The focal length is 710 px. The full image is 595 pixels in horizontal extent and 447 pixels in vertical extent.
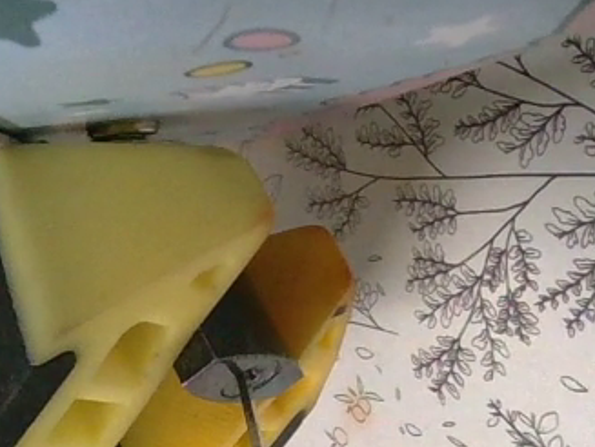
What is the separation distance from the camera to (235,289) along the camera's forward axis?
11.7cm

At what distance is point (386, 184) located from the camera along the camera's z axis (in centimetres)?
17.7

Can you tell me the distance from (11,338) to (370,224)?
11.3 cm

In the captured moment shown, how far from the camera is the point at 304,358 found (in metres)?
0.129

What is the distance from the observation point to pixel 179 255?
95mm

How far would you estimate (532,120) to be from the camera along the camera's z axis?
14.3cm

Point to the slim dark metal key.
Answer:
[259,440]

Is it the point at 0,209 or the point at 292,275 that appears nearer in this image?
the point at 0,209

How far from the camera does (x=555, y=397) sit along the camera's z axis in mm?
148

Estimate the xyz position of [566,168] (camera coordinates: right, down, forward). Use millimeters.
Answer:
(52, -11, 139)

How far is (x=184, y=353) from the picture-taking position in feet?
0.350

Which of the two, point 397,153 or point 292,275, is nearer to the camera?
point 292,275

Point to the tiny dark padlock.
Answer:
(248, 371)

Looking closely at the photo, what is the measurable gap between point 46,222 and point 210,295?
0.025m

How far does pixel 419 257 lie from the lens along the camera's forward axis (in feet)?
0.565

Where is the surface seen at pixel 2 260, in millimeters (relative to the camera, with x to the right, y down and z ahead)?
(-38, 5, 90)

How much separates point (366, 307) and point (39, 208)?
4.43 inches

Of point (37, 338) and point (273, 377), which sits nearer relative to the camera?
point (37, 338)
